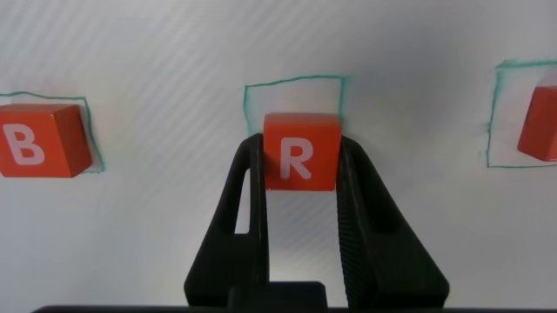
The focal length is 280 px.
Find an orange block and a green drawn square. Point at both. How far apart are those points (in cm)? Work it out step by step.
Orange block: at (544, 126), depth ≈ 11.7 cm
Green drawn square: at (294, 100), depth ≈ 12.1 cm
Difference in the image plane ≈ 10.5 cm
Depth difference = 12.1 - 11.7 = 0.4 cm
Distance = sqrt(difference in the image plane^2 + depth difference^2) = sqrt(10.5^2 + 0.4^2) = 10.5 cm
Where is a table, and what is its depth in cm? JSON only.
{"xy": [174, 52], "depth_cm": 11.4}
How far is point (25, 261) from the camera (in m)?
0.152
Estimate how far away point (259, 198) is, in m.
0.087
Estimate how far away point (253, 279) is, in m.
0.065
